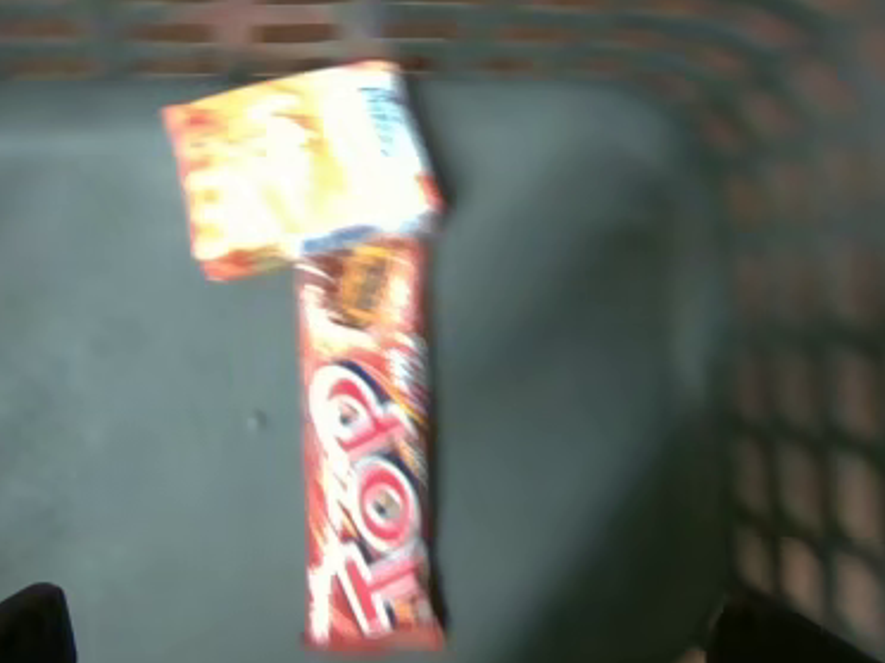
Operator: How much further along its pointing direction must the tool tip go to reach the level of the basket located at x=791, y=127? (in centimeters) Roughly is fine. Number only.
Robot: 20
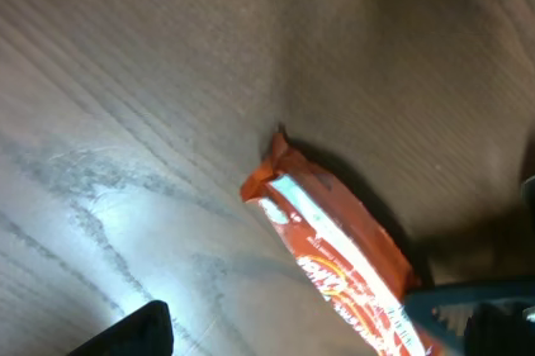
Operator: How much further along its pointing direction must the tool tip go to reach the level of the orange packet? (in centimeters) Roughly is fine. Number only.
Robot: 11
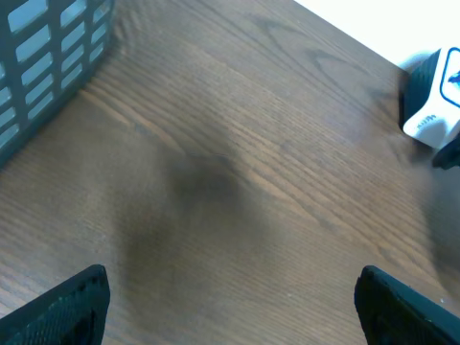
Operator: How much further along its pointing direction must the tool tip go to reach the level of the grey basket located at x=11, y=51? (in centimeters) Roughly is fine. Number only.
Robot: 10
